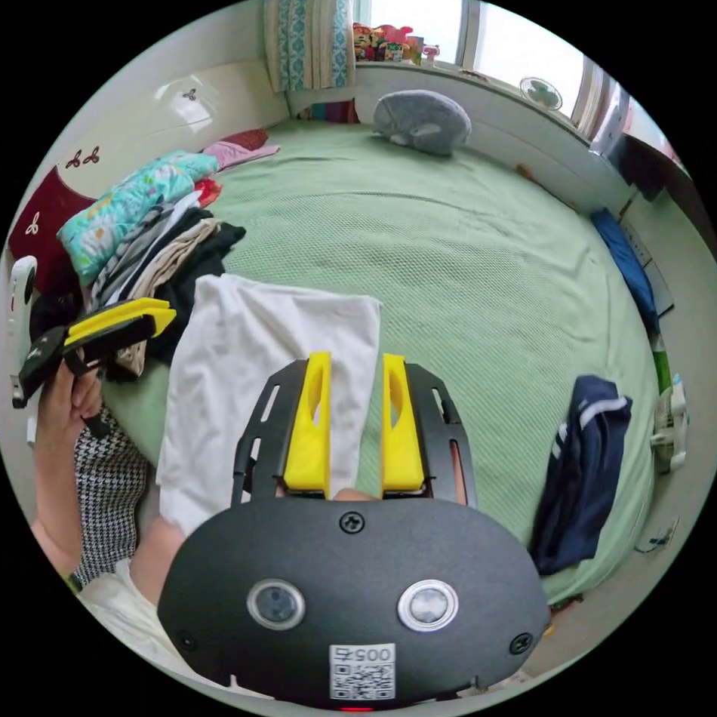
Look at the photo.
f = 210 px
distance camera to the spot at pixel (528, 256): 334 millimetres
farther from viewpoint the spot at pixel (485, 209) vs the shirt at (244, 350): the spot at pixel (485, 209)
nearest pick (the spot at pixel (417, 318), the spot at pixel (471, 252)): the spot at pixel (417, 318)
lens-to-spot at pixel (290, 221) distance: 360 millimetres
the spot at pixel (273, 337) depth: 264 millimetres
